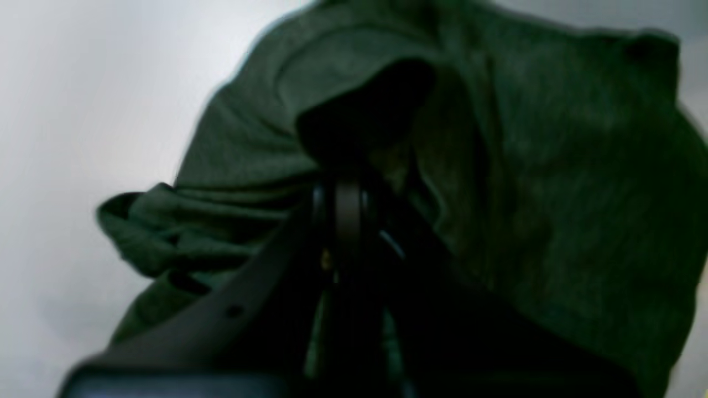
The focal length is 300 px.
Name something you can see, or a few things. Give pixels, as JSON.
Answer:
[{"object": "t-shirt", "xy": [525, 166]}]

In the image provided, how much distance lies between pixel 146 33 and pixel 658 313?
1.065 feet

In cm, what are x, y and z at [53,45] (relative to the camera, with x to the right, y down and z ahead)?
(-20.1, -10.3, 19.8)

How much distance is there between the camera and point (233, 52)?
0.192 metres

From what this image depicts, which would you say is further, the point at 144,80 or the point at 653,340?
the point at 144,80

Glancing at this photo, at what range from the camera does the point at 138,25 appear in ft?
0.654

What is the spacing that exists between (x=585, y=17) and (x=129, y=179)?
296mm

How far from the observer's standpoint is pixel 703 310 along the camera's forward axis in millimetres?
142

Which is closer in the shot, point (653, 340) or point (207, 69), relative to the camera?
point (653, 340)

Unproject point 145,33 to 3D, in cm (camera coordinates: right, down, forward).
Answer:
(-13.8, -10.9, 19.7)

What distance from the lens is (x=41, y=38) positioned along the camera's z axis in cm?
20.0

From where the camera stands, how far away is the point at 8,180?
0.581 feet

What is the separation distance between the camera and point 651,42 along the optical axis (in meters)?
0.164

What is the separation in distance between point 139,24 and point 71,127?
80 millimetres

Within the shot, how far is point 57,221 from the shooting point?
17.0cm

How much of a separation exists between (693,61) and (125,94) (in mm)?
352

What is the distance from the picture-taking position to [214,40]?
0.194 meters
